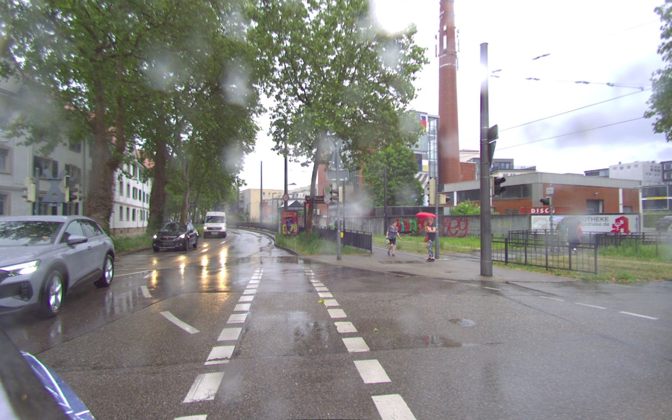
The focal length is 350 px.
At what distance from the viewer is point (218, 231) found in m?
33.0

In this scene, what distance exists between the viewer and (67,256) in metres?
6.00

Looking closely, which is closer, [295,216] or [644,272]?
[644,272]

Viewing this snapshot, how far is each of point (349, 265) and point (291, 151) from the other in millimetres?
12740

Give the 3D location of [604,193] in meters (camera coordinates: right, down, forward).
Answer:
(23.64, -1.31, 30.19)

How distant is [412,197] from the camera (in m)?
52.3

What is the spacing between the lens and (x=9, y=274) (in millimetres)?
4949

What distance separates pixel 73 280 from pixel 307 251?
1179cm

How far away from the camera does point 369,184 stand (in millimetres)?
59377

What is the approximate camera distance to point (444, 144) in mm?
57201

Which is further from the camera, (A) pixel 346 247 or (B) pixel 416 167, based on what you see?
(B) pixel 416 167

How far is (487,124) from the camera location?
33.4 ft

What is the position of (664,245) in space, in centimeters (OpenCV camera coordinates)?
(1607, 172, 1682)

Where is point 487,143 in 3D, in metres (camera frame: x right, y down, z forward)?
(4.58, -1.86, 10.19)

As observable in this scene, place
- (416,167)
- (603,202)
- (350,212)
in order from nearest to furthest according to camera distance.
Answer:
(603,202) → (416,167) → (350,212)

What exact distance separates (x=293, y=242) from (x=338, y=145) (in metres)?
9.53

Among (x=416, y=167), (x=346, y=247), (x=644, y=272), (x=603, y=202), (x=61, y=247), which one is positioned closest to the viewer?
(x=61, y=247)

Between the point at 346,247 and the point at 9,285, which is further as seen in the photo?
the point at 346,247

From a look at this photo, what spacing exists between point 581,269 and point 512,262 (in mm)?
2576

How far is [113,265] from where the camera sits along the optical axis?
8461mm

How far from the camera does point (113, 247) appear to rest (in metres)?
8.33

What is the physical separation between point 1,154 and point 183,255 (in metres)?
17.1

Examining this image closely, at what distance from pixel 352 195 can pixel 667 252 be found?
14049 mm
